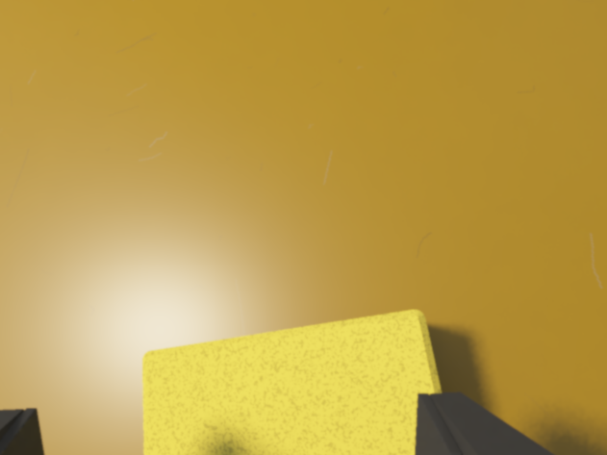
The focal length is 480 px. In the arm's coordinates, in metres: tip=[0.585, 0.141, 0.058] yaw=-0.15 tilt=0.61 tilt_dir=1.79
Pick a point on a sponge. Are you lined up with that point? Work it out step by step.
Sponge: at (291, 392)
Where the gripper would land if lowered vertically: (271, 422)
Gap right in the picture ~ 0.006 m
Gap up in the picture ~ 0.008 m
Picture right, in the arm's axes = (cos(yaw), sin(yaw)) = (cos(-0.15), sin(-0.15)) = (0.989, -0.149)
Picture up, in the arm's axes = (-sin(yaw), cos(yaw)) = (0.149, 0.989)
Move = gap right * picture right + gap up * picture up = 0.006 * (0.989, -0.149) + 0.008 * (0.149, 0.989) = (0.007, 0.007) m
New position = tip + move = (0.585, 0.141) + (0.007, 0.007) = (0.592, 0.148) m
Distance to move = sqrt(0.007**2 + 0.007**2) = 0.010 m
Lined up (within 0.02 m)? 0.010 < 0.02, so yes
